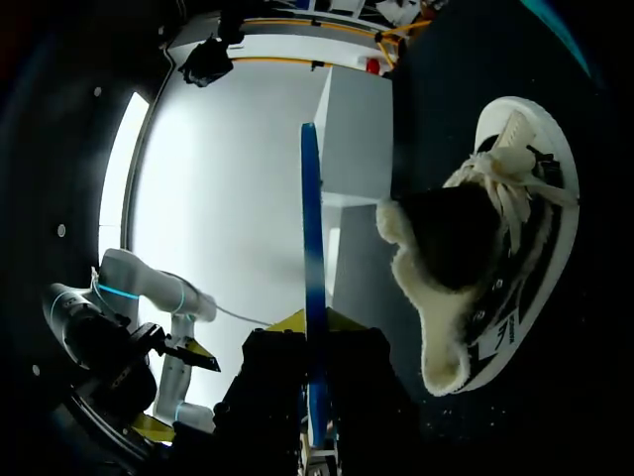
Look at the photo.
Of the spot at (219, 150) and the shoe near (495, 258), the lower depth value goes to the shoe near (495, 258).
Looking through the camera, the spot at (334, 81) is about 34cm away.
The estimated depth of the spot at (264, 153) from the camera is 152cm.
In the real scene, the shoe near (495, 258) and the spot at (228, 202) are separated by 163cm, point to point.
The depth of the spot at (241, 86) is 148cm.
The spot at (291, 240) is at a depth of 155cm.
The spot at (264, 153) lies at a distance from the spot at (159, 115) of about 130cm.
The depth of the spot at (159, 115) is 137cm.
